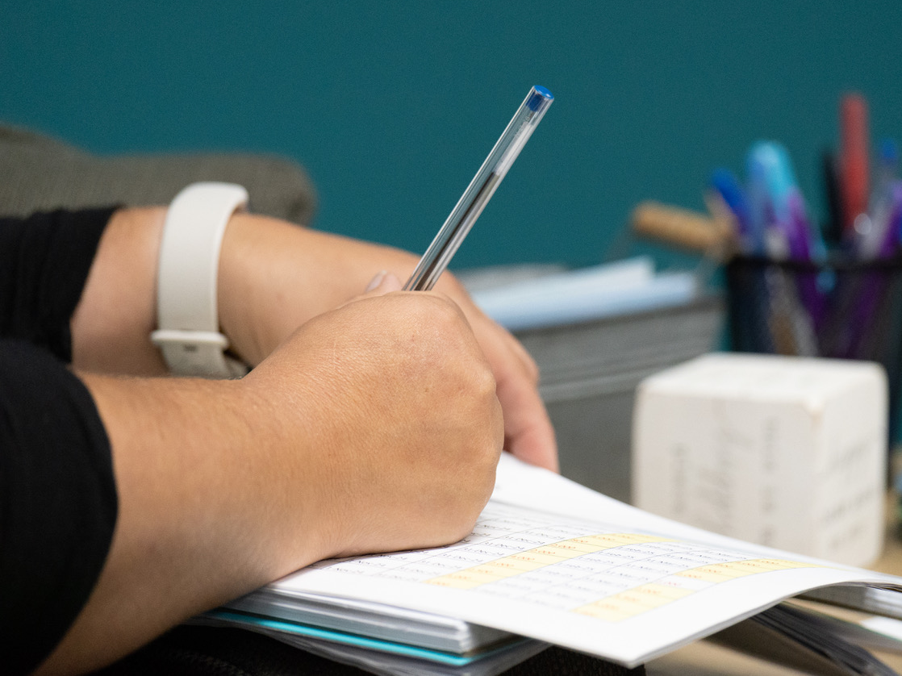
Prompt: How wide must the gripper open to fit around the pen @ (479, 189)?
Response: 0.8 centimeters

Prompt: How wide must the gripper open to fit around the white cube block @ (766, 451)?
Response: 9.0 centimeters

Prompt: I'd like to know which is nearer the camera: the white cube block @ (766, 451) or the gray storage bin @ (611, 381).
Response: the white cube block

